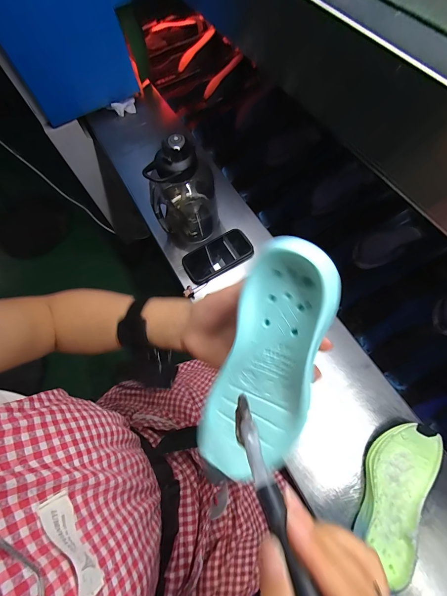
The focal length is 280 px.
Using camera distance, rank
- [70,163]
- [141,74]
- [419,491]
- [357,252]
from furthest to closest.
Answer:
[70,163], [141,74], [357,252], [419,491]

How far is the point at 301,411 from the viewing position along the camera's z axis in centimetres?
22.0

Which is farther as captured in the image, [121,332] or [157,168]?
[157,168]

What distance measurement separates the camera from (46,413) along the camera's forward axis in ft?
0.760

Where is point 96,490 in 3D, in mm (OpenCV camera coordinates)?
(-105, 159, 234)

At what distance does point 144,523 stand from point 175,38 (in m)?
1.414

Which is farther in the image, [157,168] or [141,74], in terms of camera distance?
[141,74]

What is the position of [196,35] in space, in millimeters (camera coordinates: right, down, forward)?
(-99, -963, 1041)

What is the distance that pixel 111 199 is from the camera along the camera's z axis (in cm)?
132.5

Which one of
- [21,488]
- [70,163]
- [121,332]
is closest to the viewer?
[21,488]

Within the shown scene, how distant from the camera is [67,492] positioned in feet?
0.681

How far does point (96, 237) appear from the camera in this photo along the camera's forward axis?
5.248 feet

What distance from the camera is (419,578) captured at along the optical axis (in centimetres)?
41.0

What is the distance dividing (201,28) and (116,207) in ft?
2.544

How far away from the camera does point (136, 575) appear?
224 mm

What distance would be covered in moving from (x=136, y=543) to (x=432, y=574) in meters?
0.464

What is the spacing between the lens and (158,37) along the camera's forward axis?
1017 mm

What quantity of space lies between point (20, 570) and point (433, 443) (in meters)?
0.528

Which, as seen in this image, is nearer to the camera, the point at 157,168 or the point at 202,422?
the point at 202,422

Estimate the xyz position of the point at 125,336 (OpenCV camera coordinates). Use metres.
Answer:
(-0.109, 0.043, 0.316)

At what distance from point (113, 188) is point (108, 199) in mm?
88

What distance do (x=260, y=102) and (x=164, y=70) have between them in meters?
0.464

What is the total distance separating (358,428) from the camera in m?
0.503
